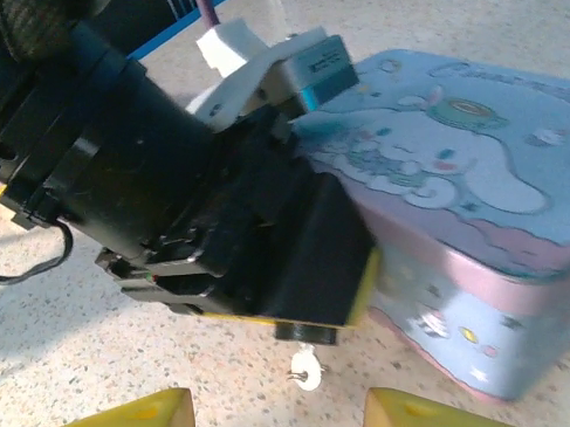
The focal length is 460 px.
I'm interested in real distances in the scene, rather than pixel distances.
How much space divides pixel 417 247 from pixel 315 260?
37 millimetres

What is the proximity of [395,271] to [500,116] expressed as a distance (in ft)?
0.281

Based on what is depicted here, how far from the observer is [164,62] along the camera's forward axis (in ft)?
2.052

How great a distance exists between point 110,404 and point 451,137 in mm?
229

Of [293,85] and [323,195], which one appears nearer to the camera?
[323,195]

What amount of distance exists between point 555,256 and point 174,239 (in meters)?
0.117

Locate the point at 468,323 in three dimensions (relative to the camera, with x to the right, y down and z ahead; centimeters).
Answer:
(6.6, 4.0, 16.4)

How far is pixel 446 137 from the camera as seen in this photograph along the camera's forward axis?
0.202 m

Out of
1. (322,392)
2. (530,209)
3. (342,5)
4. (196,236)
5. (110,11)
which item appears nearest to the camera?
(196,236)

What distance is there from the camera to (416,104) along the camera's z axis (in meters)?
0.230

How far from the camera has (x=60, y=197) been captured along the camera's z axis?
0.134 meters

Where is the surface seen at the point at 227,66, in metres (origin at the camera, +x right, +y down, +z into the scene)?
(-0.027, -0.068, 0.216)

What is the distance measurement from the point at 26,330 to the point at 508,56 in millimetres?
431

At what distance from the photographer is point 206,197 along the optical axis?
144 mm

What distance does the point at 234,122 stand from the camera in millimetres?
161

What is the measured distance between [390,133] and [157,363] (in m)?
0.184

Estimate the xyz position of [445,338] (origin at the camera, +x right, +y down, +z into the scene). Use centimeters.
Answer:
(6.4, 5.0, 18.1)

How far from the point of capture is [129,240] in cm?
14.6

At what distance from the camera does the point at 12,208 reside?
0.138m

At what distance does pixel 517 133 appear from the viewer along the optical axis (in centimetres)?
19.3

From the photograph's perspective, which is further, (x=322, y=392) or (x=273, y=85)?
(x=322, y=392)

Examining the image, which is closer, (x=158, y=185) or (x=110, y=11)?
(x=158, y=185)

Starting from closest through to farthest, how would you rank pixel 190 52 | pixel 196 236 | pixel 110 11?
pixel 196 236 → pixel 190 52 → pixel 110 11
